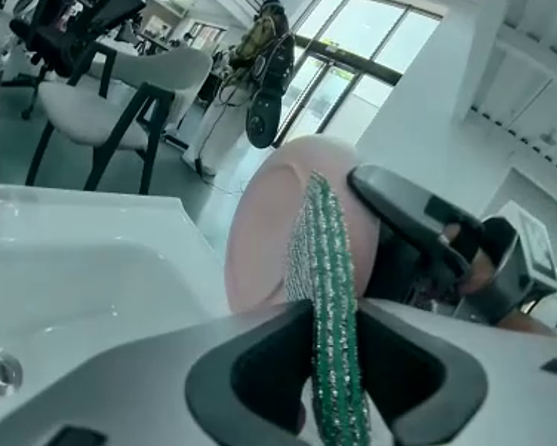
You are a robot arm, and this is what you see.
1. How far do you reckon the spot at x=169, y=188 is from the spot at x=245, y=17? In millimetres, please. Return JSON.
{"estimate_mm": 5559}
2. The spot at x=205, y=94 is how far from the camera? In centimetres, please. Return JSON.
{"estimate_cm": 424}
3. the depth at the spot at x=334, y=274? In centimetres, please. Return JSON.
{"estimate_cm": 10}
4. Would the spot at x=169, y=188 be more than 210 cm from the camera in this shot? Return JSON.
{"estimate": false}
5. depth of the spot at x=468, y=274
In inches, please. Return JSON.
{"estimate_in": 5}
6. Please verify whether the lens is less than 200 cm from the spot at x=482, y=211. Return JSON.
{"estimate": false}
